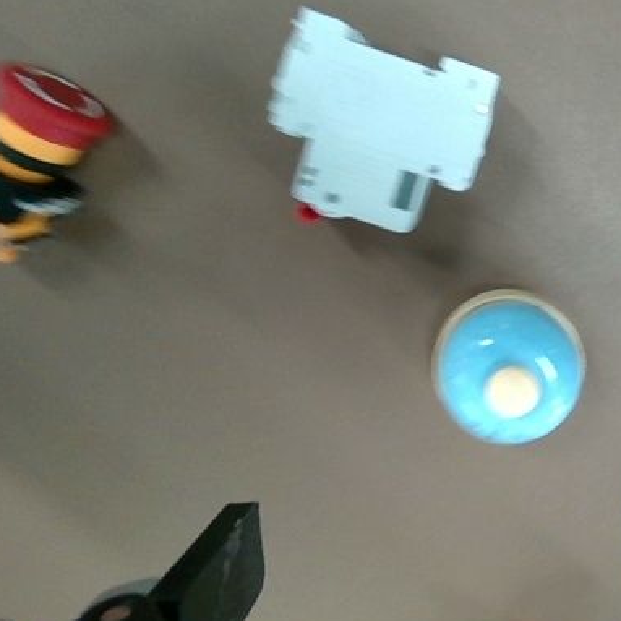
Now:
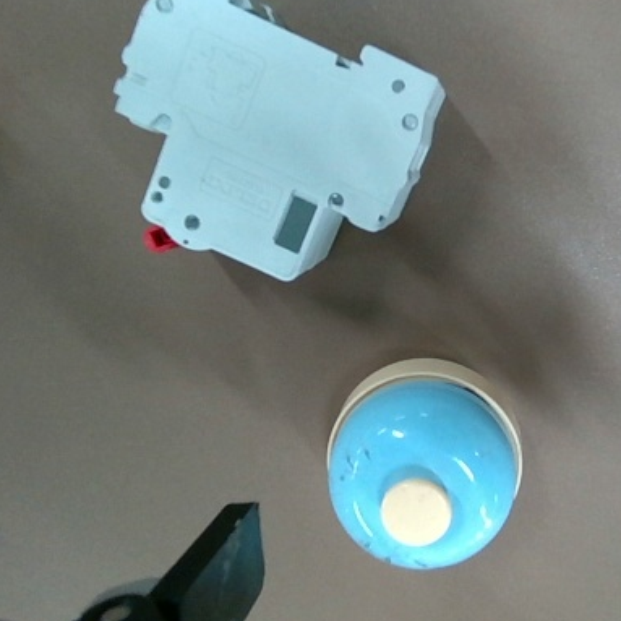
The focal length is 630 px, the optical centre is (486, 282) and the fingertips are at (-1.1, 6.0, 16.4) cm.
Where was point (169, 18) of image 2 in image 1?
[308, 56]
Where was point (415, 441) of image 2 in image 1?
[507, 343]
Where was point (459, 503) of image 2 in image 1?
[543, 385]
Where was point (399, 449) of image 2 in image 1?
[495, 349]
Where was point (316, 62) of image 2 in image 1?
[411, 73]
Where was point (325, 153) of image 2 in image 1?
[422, 137]
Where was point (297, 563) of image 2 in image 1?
[416, 456]
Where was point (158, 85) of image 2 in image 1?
[303, 103]
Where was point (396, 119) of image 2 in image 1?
[471, 107]
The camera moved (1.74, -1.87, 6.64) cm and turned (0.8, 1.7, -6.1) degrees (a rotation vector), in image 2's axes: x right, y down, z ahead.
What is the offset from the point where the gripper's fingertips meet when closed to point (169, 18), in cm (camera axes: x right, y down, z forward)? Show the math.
Same point in image 1: (308, 56)
Lens distortion: small
With the camera's turn undone = (308, 56) rotated by (-0.8, -1.7, 6.1) degrees = (313, 45)
Parallax in x = 313 - 169 = 144 px
Pixels from centre = 313 - 486 = -173 px
Depth = (focal length * move right - pixels from centre * move ahead) / parallax = (630 * 1.74 - (-173) * 6.64) / 144 = (1096.2 - (-1148.72)) / 144 = 2244.92 / 144 = 15.6 cm
Right of the camera ≈ -8.0 cm
Down from the camera ≈ -6.6 cm
Offset = (right, down, depth) - fingertips = (-8.0, -6.6, 15.6) - (-1.1, 6.0, 16.4) = (-6.9, -12.6, -0.8) cm
Would the fingertips close on that exact spot? no
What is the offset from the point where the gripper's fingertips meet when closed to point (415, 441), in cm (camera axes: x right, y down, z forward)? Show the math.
Same point in image 1: (507, 343)
Lens distortion: small
With the camera's turn undone = (507, 343) rotated by (-0.8, -1.7, 6.1) degrees = (481, 353)
Parallax in y = 353 - 441 = -88 px
Pixels from centre = 353 - 282 = 71 px
Depth = (focal length * move down - pixels from centre * move ahead) / parallax = (630 * (-1.87) - 71 * 6.64) / (-88) = (-1178.1 - 471.44) / (-88) = -1649.54 / (-88) = 18.7 cm
Right of the camera = (x - centre x) * depth / focal length = (415 - 486) * 18.7 / 630 = -2.1 cm
Down from the camera = (y - centre y) * depth / focal length = (441 - 282) * 18.7 / 630 = 4.7 cm
Offset = (right, down, depth) - fingertips = (-2.1, 4.7, 18.7) - (-1.1, 6.0, 16.4) = (-1.0, -1.3, 2.3) cm
Would the fingertips close on that exact spot? no
